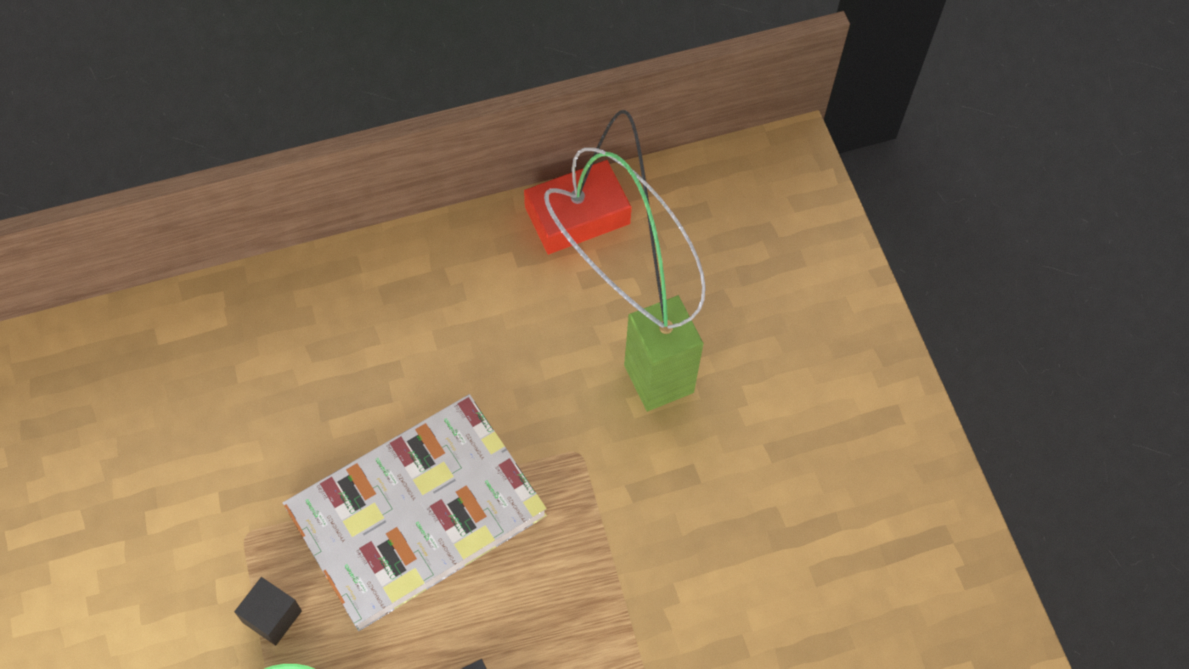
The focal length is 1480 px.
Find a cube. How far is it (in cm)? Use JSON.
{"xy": [268, 610], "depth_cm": 156.8}
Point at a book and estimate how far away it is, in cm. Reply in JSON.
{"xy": [414, 511], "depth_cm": 164.0}
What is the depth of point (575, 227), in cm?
178.1
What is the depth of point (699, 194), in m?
1.854
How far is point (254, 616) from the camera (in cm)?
156.5
